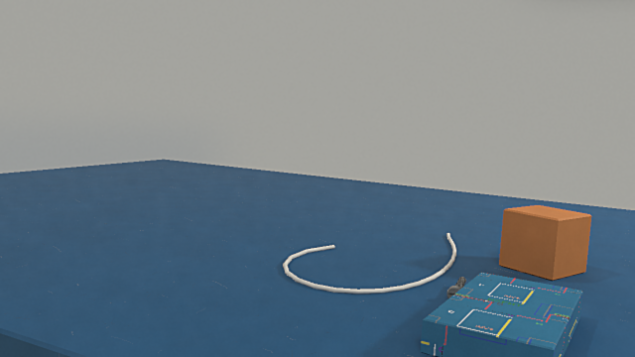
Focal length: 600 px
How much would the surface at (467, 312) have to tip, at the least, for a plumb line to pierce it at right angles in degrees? 0 deg.
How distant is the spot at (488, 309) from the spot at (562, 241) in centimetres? 17.8 cm.
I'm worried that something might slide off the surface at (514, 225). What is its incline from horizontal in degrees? 90 deg.
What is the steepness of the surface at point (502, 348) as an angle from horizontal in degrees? 90 deg.
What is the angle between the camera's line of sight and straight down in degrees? 83 deg.
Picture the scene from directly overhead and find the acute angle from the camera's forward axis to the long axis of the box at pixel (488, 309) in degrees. 30 deg.
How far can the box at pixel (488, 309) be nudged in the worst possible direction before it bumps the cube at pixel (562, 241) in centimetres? 8.6 cm.
